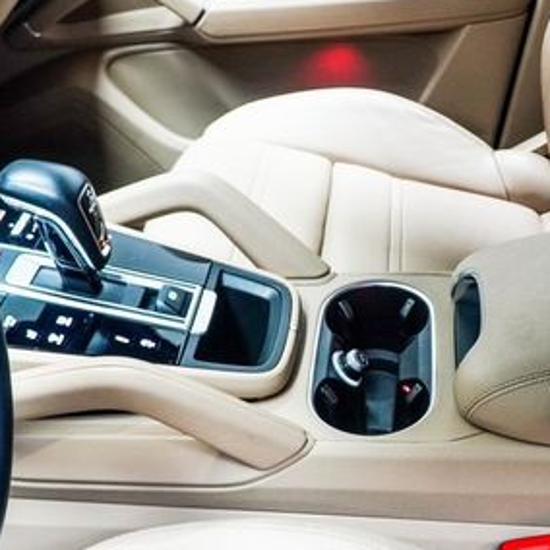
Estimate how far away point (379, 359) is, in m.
0.69
